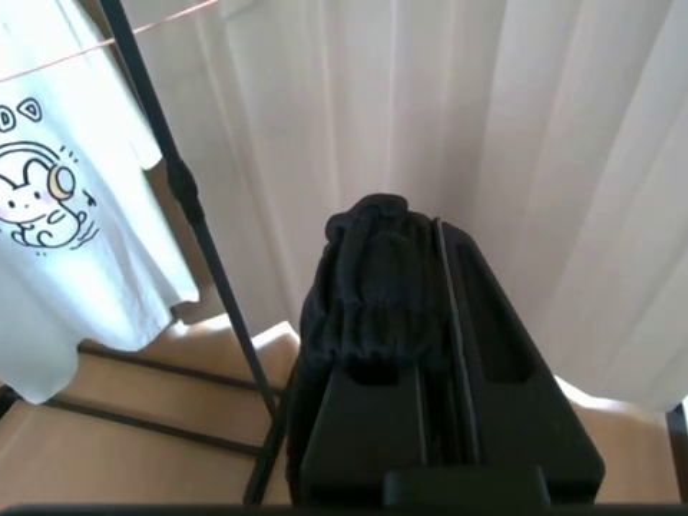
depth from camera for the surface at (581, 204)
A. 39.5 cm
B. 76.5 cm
B

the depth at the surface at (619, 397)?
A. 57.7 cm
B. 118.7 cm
B

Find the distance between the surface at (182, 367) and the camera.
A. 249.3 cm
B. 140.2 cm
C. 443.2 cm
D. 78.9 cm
B

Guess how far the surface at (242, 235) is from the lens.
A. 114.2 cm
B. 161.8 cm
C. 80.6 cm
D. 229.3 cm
A

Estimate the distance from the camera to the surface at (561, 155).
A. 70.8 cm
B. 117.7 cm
A

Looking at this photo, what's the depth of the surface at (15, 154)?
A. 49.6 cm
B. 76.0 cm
B

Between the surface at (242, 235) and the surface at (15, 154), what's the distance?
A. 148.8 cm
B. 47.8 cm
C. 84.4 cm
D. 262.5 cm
B

